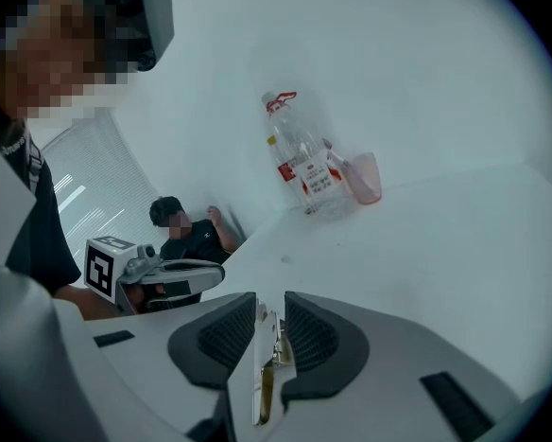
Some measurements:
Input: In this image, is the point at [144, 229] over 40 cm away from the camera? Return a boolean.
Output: true
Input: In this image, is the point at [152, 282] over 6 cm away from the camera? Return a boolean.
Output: true
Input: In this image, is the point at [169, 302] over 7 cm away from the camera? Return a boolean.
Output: true
